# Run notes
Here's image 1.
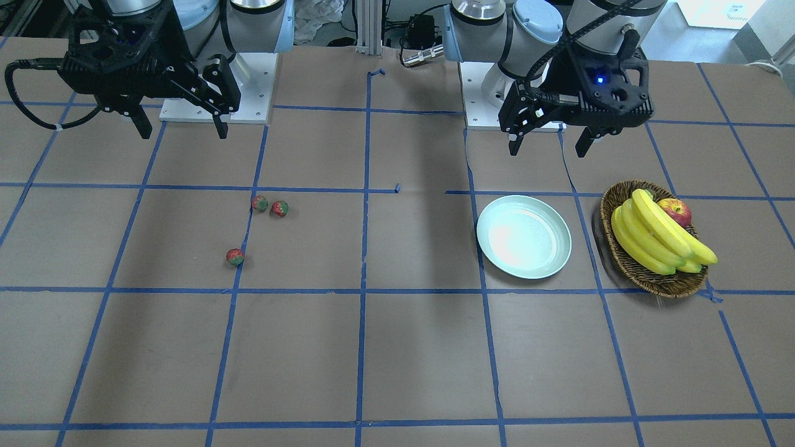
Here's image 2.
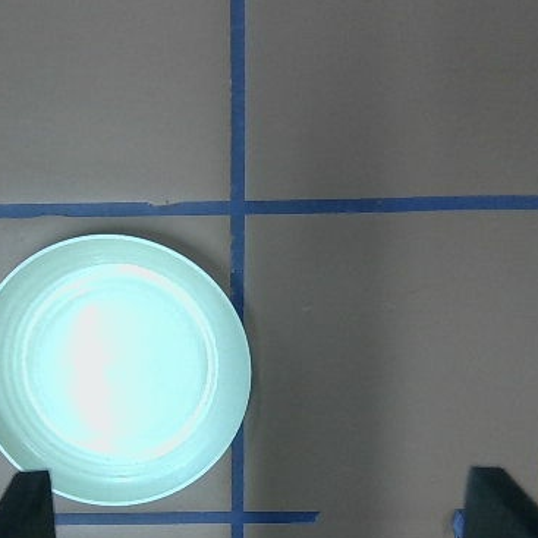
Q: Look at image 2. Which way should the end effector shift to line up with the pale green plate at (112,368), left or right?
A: left
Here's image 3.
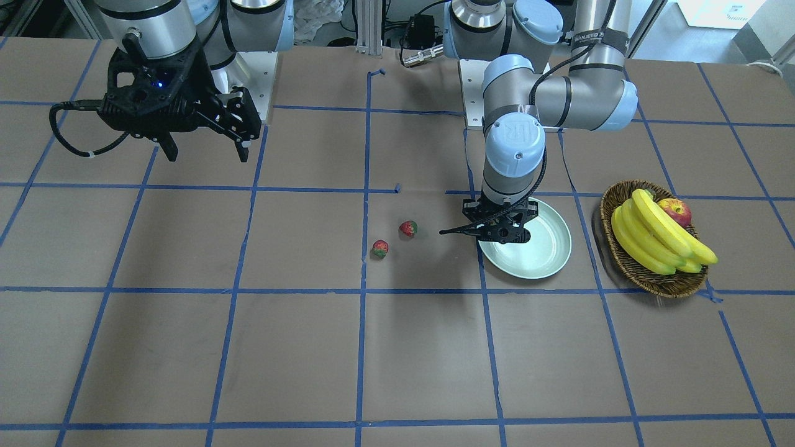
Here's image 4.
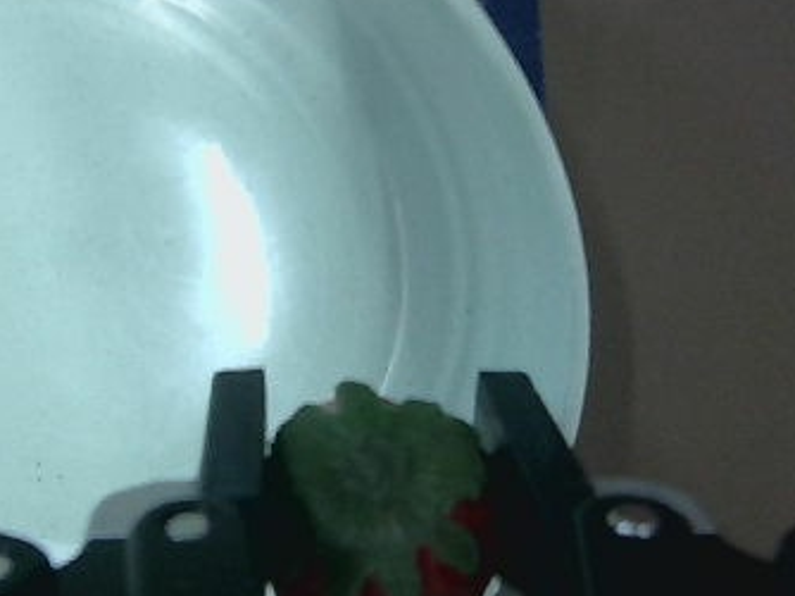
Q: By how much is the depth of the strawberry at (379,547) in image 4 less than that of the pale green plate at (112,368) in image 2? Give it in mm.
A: 364
